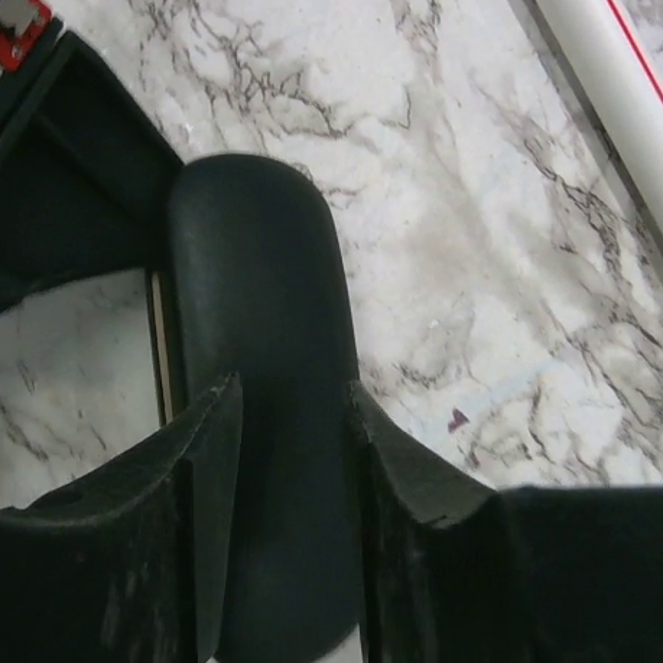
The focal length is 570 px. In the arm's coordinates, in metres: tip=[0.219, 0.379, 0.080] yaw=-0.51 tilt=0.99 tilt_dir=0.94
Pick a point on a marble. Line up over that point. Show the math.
Marble: pixel (533, 341)
Going straight down, the gripper lands at: (282, 393)
Gap right in the image ≈ 0.107 m
Gap up in the image ≈ 0.018 m
Image right, in the arm's axes = (cos(yaw), sin(yaw)) = (cos(-0.51), sin(-0.51)) = (0.873, -0.488)
Image up, in the arm's axes = (-sin(yaw), cos(yaw)) = (0.488, 0.873)
Move = gap right × image right + gap up × image up = 0.107 × (0.873, -0.488) + 0.018 × (0.488, 0.873) = (0.102, -0.037) m
Target = tip + move = (0.219, 0.379) + (0.102, -0.037) = (0.321, 0.342) m
Distance to move = √(0.102² + (-0.037)²) = 0.109 m
Lined up before the move (within 0.02 m)? 0.109 ≥ 0.02, so no
